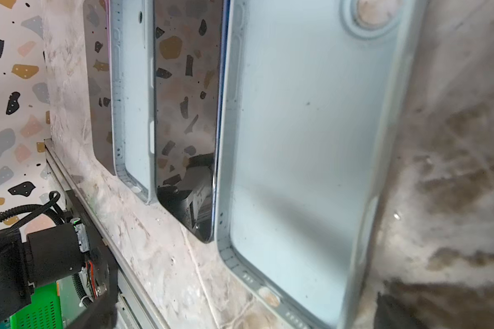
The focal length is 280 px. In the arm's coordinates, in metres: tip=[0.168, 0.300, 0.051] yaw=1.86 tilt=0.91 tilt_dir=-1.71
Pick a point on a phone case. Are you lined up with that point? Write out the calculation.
Phone case: at (318, 70)
Where the gripper would land if lowered straight down: (304, 272)
Error right in the picture ≈ 0.005 m
Error up in the picture ≈ 0.077 m
Picture right, in the arm's axes = (cos(yaw), sin(yaw)) = (cos(1.86), sin(1.86)) = (-0.285, 0.958)
Picture up, in the arm's axes = (-sin(yaw), cos(yaw)) = (-0.958, -0.285)
Move = error right × picture right + error up × picture up = 0.005 × (-0.285, 0.958) + 0.077 × (-0.958, -0.285) = (-0.075, -0.017) m
Goal = tip + move = (0.168, 0.300) + (-0.075, -0.017) = (0.093, 0.283) m
Distance to move = √((-0.075)² + (-0.017)²) = 0.077 m
Lined up (within 0.02 m)? 0.077 ≥ 0.02, so no
